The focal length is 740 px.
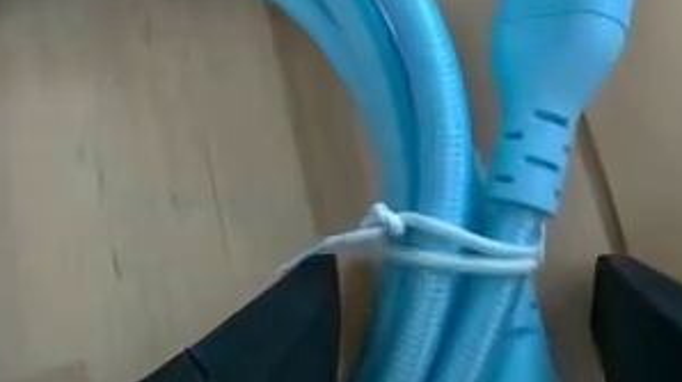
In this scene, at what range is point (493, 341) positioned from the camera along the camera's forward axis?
0.310 ft

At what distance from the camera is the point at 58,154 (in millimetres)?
131

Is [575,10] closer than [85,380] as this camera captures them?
Yes

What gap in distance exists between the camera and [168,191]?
0.409 feet

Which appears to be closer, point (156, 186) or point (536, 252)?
point (536, 252)

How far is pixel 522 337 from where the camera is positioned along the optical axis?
0.315ft

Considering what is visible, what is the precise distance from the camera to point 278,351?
7.6 centimetres

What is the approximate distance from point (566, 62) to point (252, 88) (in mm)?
53

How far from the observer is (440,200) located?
95mm

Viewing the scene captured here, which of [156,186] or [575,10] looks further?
[156,186]

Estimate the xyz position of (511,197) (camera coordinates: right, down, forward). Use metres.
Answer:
(0.022, 0.001, 0.093)

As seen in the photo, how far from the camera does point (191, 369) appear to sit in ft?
0.24

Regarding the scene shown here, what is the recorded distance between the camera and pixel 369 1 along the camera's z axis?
10.8 centimetres

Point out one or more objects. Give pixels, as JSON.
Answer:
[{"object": "thin white tie", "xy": [415, 239]}]

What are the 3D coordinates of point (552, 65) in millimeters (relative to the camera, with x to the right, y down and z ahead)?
(27, -16, 92)

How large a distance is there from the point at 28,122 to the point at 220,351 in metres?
0.08

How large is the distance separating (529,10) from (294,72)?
0.04m

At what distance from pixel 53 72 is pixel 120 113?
0.02 metres
